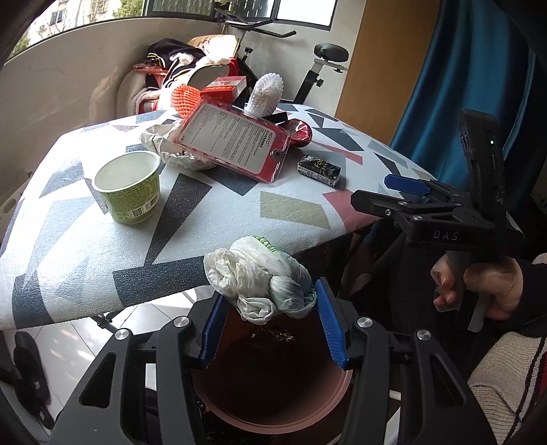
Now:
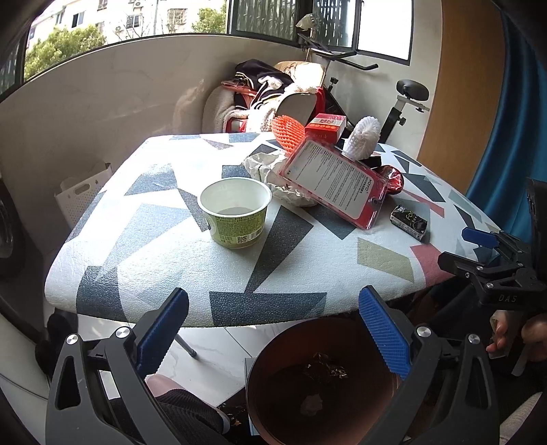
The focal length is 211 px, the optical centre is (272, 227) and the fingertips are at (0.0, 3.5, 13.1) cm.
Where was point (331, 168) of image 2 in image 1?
[227, 127]
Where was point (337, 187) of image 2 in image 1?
[234, 144]
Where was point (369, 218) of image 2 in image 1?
[272, 170]
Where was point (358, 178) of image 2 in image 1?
[258, 132]
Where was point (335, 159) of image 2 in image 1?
[232, 117]
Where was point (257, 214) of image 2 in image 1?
[145, 182]
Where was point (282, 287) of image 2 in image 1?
[180, 253]
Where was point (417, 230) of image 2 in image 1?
[328, 176]
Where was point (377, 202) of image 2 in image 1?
[279, 154]
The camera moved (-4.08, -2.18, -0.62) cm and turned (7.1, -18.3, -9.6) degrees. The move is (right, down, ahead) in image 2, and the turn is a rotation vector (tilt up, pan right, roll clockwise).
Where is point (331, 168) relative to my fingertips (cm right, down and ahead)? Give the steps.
Match in image 1: (227, 127)
Lens distortion: too large to triangulate
Depth by eye ≈ 31.0 cm
Right of the camera ≈ 9.1 cm
Down from the camera ≈ -9.2 cm
Offset = (right, down, depth) − fingertips = (9.1, -9.2, 31.0) − (0.0, 3.5, 13.1) = (9.1, -12.7, 17.9) cm
Between the fingers? no
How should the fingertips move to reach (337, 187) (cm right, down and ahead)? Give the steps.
Match in image 1: (234, 144)
Lens distortion: too large to triangulate
Depth by eye ≈ 30.2 cm
Right of the camera ≈ 9.8 cm
Down from the camera ≈ -6.1 cm
Offset = (right, down, depth) − fingertips = (9.8, -6.1, 30.2) − (0.0, 3.5, 13.1) = (9.8, -9.6, 17.1) cm
Between the fingers? no
